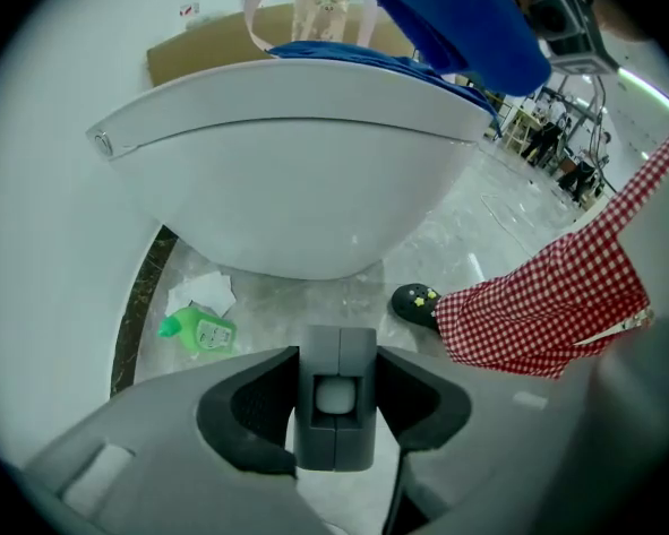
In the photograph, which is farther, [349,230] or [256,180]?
[349,230]

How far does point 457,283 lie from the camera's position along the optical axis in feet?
1.78

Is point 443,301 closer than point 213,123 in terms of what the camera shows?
No

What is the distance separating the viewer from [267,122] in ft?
0.41

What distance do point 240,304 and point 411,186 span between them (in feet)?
1.71

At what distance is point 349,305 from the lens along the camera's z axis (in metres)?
0.49

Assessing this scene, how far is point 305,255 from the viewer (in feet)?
1.22

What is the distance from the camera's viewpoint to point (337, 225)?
0.27 meters

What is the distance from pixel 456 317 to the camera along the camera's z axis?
353mm

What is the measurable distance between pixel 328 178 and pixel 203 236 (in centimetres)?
34.5

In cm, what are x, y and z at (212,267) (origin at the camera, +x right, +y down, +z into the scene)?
(-42.4, 0.2, 52.2)

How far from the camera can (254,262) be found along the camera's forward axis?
0.45m

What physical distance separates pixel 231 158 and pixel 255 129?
5.2 centimetres

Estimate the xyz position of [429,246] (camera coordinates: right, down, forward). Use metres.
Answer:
(0.368, -0.083, 0.605)

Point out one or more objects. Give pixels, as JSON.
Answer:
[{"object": "toilet brush handle", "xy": [336, 396]}]

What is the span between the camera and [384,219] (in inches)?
10.42

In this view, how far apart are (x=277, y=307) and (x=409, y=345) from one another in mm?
396

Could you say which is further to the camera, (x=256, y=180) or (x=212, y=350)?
(x=212, y=350)
